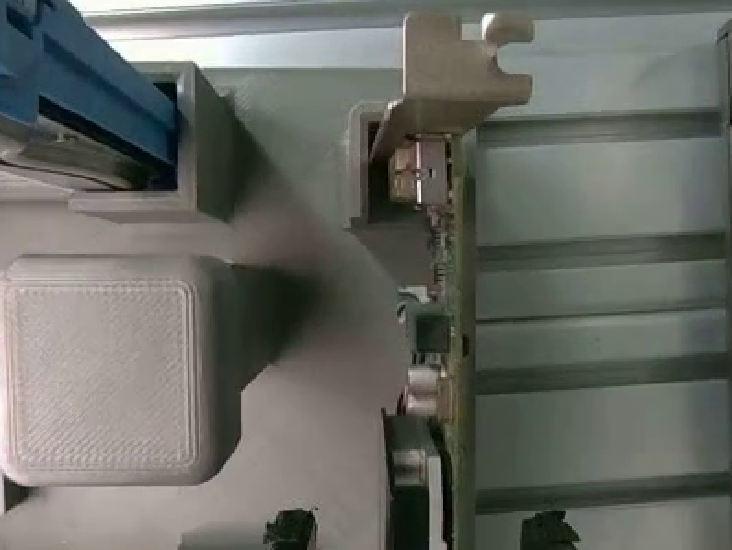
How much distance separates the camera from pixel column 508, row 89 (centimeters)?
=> 10.9 centimeters
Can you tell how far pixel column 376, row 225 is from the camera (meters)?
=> 0.216 meters
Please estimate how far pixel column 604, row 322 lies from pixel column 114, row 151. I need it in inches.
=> 6.2 inches
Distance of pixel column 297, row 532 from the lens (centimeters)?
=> 13.3 centimeters
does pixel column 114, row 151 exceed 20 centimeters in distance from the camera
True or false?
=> False
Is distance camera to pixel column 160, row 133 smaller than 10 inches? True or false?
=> True
